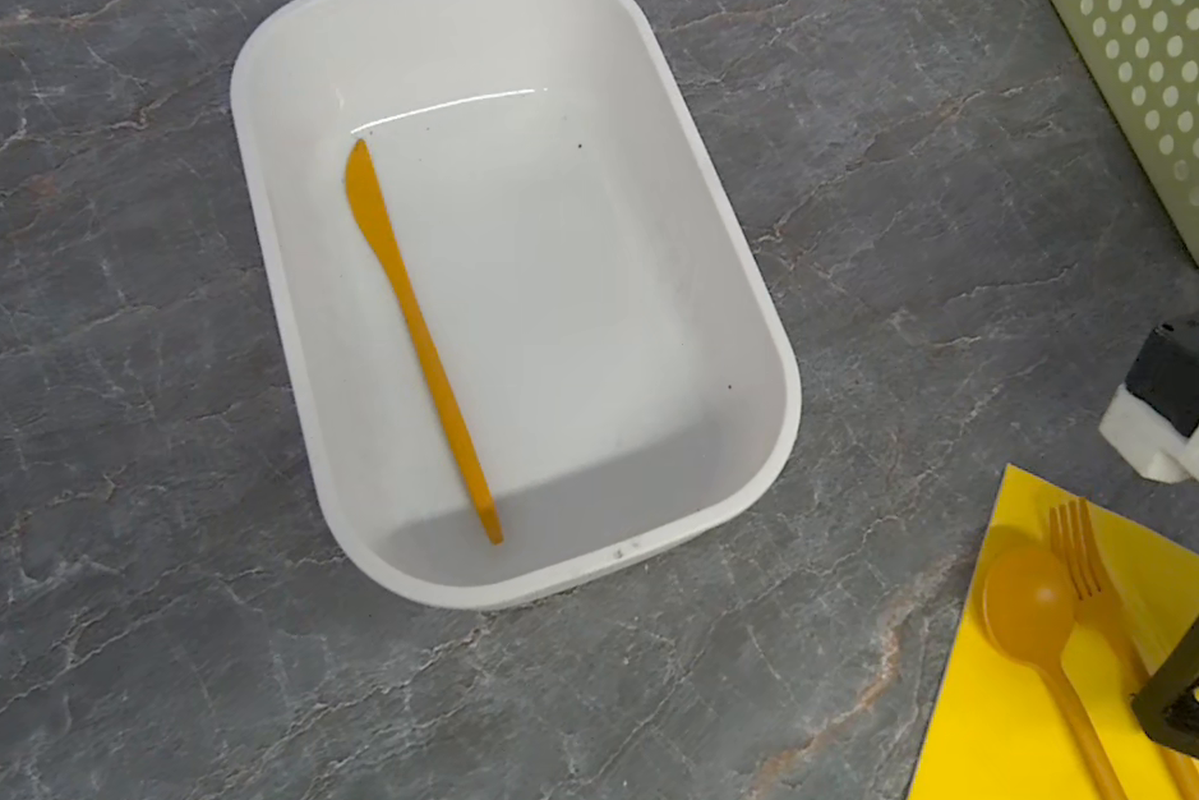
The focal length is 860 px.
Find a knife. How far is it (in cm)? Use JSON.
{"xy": [419, 340], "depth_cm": 35.6}
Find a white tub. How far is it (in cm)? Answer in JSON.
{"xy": [585, 285], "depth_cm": 38.1}
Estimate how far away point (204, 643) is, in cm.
30.8
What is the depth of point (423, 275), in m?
0.372
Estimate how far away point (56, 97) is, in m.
0.385
